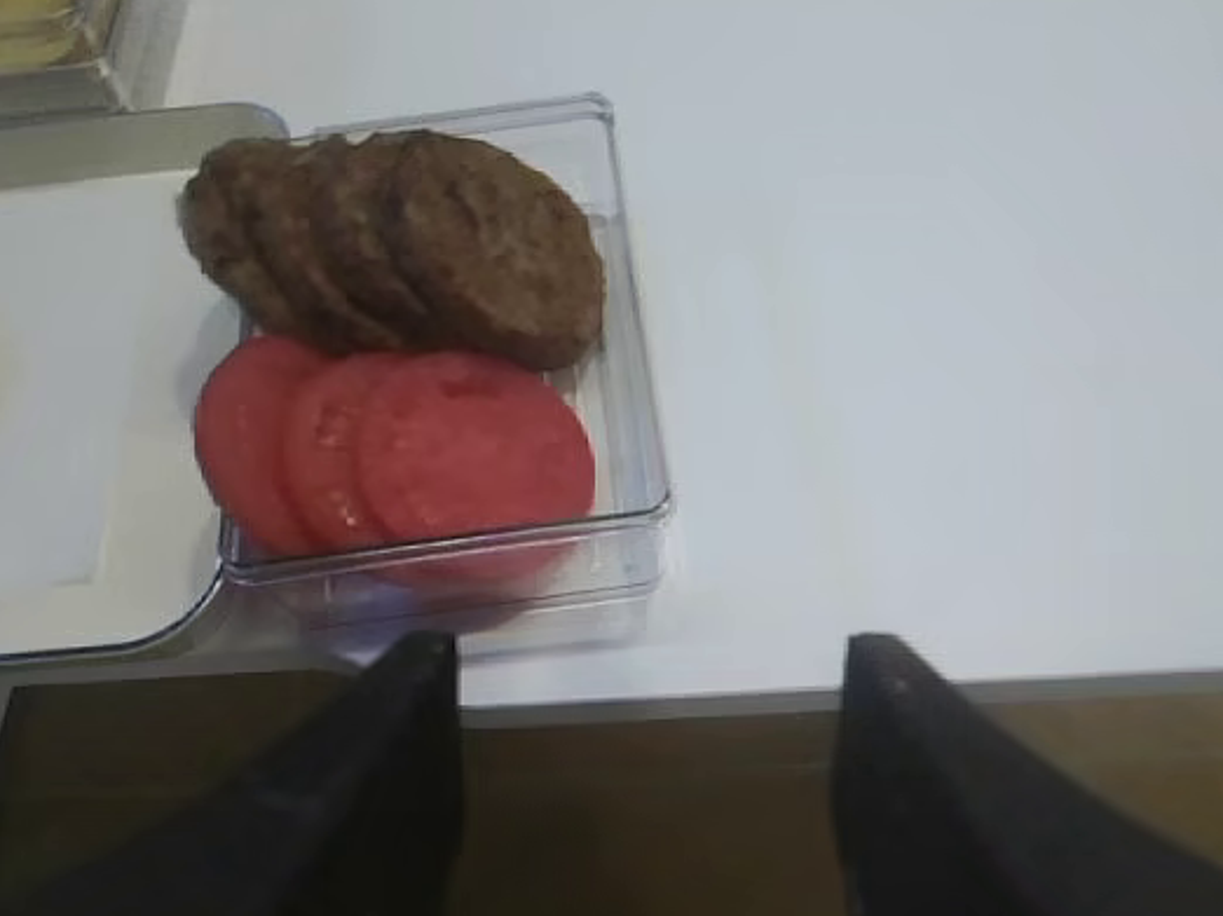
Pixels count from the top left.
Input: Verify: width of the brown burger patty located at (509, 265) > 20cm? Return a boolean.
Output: false
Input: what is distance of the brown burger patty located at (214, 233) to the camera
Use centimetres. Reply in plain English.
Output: Roughly 36.9cm from the viewpoint.
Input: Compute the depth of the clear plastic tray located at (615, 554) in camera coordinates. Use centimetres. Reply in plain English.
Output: The clear plastic tray located at (615, 554) sits about 37.9cm away.
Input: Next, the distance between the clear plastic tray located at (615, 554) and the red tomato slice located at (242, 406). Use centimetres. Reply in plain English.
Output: About 12.5cm apart.
